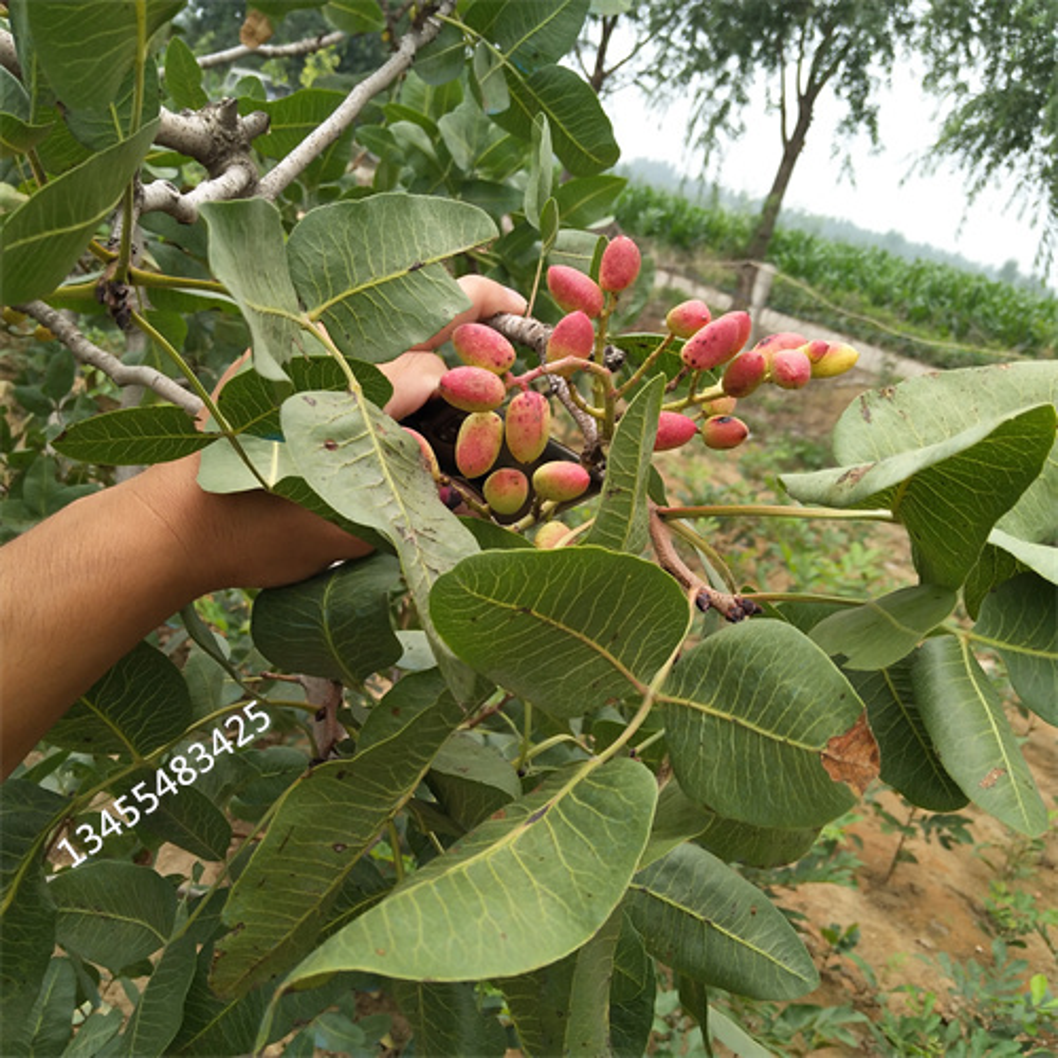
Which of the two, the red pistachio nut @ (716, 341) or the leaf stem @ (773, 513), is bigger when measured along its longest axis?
leaf stem
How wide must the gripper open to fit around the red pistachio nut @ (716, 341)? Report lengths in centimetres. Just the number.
1.2
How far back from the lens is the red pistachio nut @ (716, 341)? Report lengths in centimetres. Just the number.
42.5
